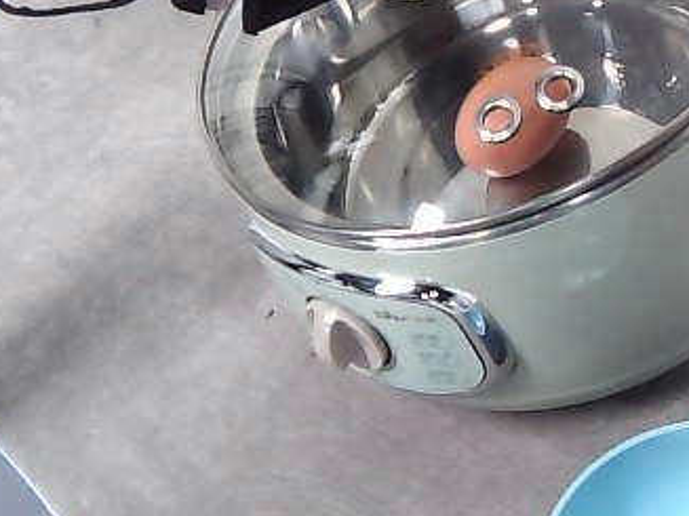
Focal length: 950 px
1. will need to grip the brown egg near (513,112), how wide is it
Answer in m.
The width across the brown egg near (513,112) works out to 0.036m.
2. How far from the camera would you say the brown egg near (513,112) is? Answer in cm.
Along the camera's viewing axis, the brown egg near (513,112) is 31.4cm out.
